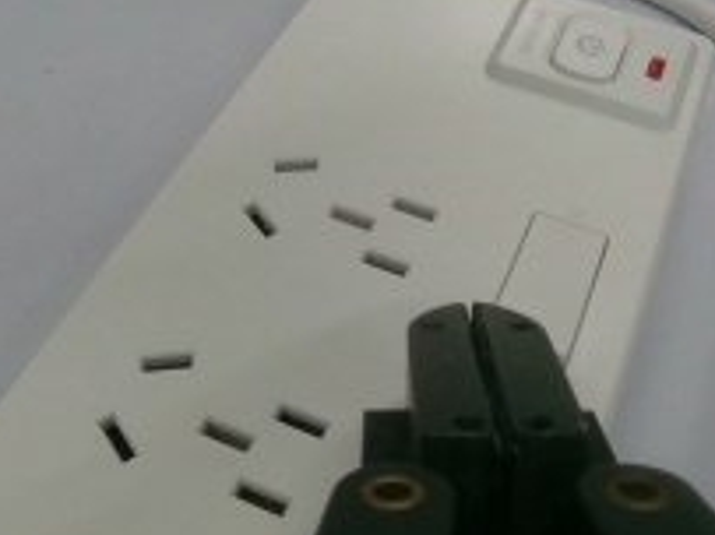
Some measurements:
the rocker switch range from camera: 15.6 centimetres
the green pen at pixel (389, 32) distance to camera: green pen not visible
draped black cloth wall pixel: not visible
